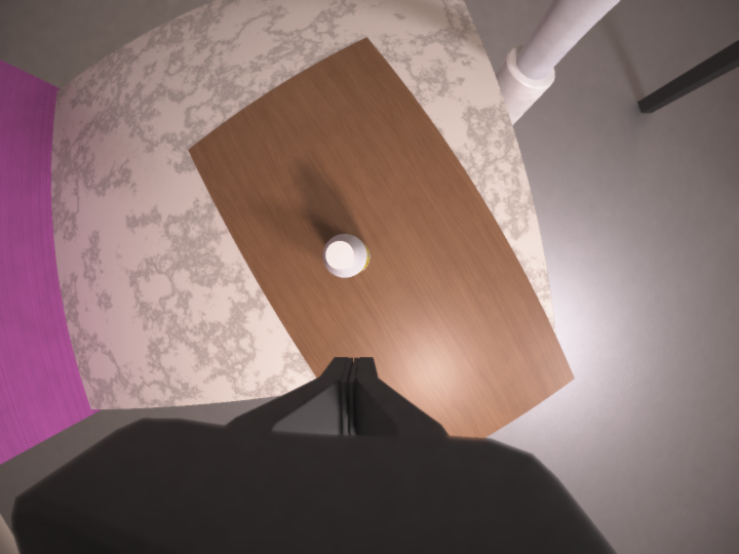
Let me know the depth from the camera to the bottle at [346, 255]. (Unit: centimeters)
36.4 cm
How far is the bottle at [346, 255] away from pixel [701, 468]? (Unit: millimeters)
2504 mm
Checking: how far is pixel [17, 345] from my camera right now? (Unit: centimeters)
40.0 cm
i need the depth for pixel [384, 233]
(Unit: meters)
0.504 m
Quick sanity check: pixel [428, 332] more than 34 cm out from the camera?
Yes
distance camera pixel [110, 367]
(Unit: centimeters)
54.3 cm
